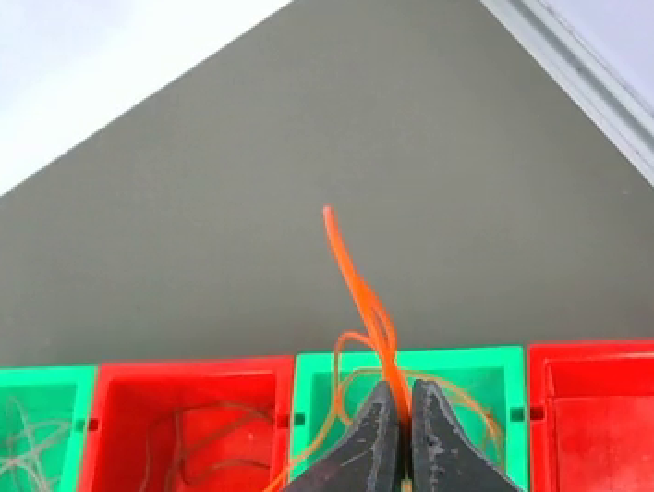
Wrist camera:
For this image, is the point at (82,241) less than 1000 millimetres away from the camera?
Yes.

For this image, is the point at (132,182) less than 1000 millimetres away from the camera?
Yes.

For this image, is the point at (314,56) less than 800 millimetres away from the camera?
Yes.

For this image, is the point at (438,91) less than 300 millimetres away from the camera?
No.

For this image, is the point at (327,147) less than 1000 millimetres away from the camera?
Yes.

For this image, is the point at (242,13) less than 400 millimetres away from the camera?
No.

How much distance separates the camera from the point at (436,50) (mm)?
543 millimetres.

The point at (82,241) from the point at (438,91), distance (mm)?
290 millimetres.

